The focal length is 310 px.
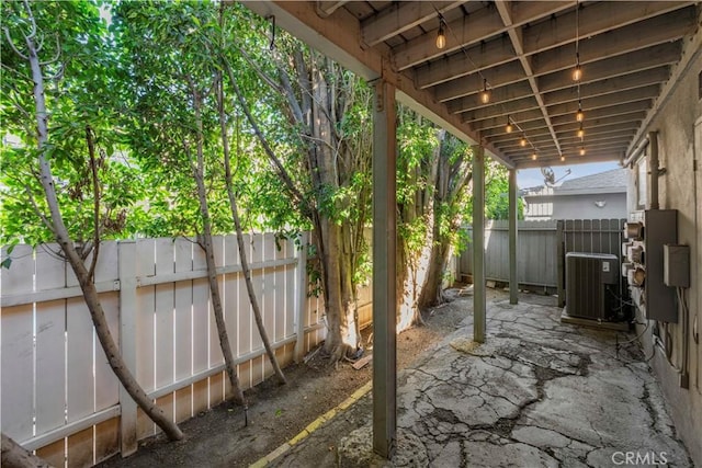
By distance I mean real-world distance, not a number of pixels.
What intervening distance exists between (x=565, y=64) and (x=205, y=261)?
342 cm

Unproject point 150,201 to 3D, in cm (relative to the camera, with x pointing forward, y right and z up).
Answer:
(299, -191, 31)

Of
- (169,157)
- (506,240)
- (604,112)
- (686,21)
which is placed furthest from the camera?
(506,240)

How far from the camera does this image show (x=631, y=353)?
152 inches

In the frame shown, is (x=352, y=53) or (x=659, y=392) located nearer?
(x=352, y=53)

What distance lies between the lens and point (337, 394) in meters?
3.30

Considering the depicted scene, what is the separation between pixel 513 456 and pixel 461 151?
4.29 metres

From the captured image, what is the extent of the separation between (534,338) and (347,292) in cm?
274

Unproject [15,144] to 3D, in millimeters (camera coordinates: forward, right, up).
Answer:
(2131, -2273, 610)

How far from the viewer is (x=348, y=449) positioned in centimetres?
228

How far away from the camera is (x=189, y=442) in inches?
101

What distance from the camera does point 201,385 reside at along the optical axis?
2.95 m

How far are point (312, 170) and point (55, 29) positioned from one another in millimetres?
2359

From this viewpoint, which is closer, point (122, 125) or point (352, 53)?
point (352, 53)

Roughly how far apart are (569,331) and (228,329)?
15.5 feet

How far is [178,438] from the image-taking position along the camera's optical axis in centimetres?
256

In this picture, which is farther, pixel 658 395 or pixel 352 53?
pixel 658 395

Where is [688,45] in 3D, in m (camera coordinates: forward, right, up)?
(2.08, 2.23, 1.25)

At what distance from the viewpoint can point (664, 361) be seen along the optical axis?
2.83m

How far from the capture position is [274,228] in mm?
3615

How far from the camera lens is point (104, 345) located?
2176 mm

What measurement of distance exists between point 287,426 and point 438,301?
416cm

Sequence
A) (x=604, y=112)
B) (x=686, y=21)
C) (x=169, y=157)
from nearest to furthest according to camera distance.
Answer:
(x=686, y=21) → (x=169, y=157) → (x=604, y=112)
